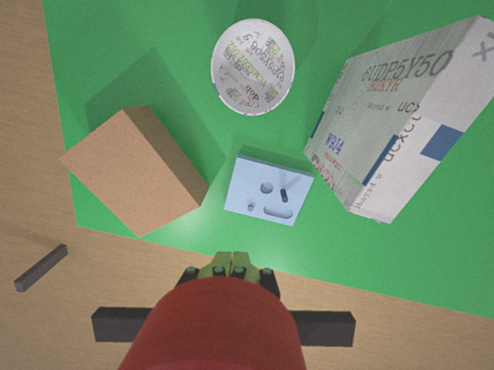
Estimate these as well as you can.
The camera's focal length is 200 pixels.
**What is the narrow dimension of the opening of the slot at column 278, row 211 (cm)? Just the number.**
2.2

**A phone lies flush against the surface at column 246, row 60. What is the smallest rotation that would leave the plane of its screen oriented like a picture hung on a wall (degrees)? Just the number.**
90

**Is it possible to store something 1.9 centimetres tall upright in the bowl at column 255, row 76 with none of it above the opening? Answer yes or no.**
Yes.

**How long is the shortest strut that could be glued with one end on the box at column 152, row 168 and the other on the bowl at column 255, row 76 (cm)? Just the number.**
9.9

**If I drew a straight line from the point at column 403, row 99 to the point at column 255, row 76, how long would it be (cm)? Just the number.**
17.0

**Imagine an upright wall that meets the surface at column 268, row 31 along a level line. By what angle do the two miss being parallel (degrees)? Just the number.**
23

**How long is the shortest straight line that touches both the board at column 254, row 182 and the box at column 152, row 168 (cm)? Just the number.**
3.2

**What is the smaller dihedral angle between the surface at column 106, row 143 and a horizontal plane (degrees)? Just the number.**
0

